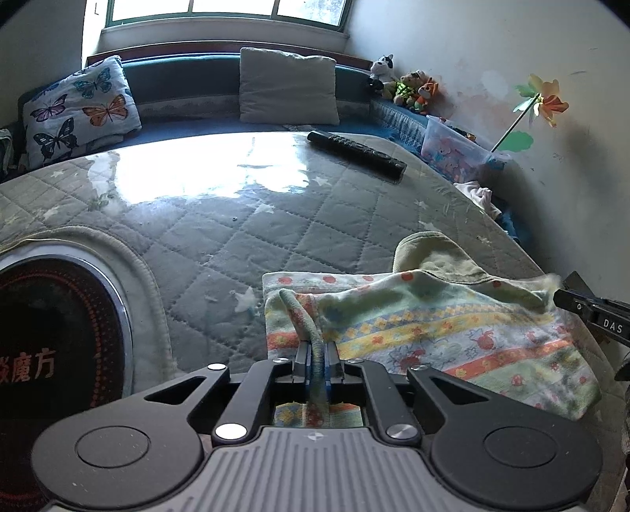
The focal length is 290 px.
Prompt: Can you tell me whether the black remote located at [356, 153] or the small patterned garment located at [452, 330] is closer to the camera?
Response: small patterned garment

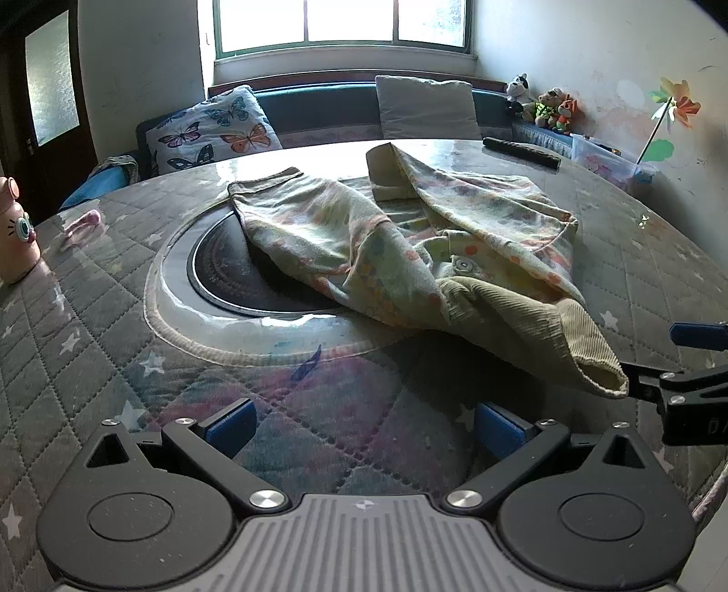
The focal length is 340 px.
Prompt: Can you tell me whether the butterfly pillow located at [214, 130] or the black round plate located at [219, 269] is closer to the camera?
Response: black round plate

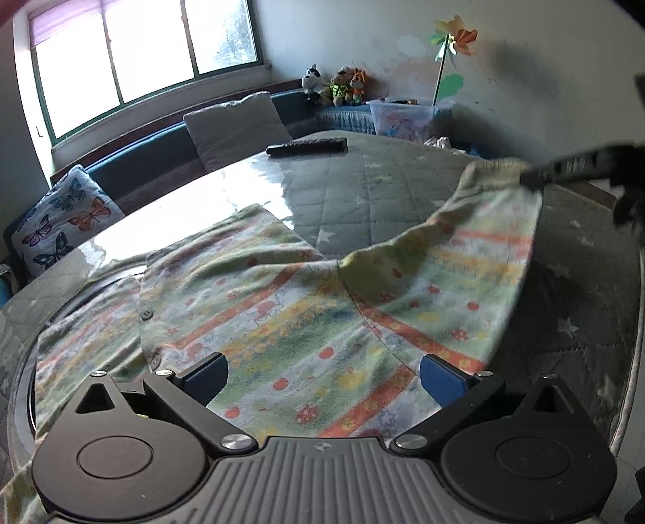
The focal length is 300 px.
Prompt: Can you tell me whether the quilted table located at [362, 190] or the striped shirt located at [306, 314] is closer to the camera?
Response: striped shirt

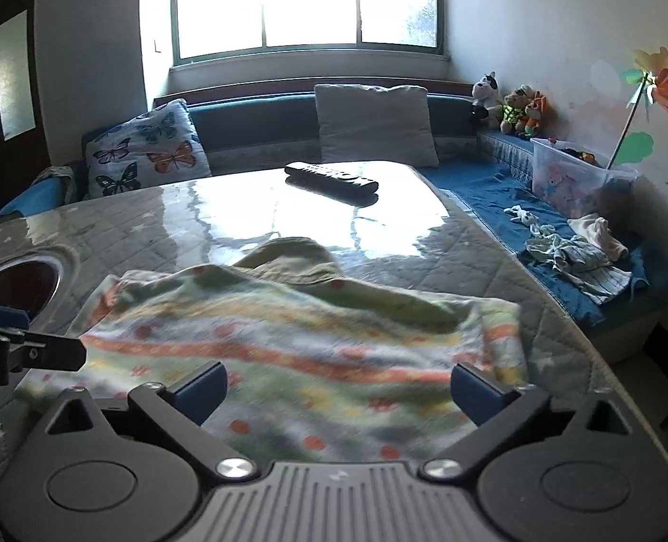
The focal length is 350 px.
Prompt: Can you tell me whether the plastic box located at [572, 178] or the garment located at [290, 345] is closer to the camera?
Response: garment

